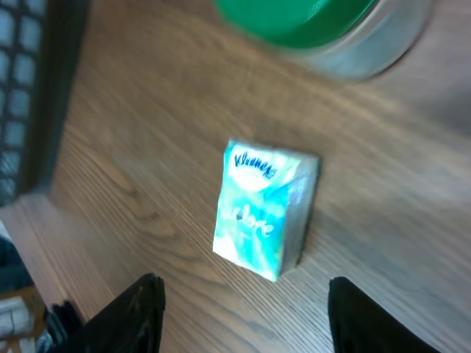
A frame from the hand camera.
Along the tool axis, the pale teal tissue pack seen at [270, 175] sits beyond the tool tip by 8.8 centimeters.
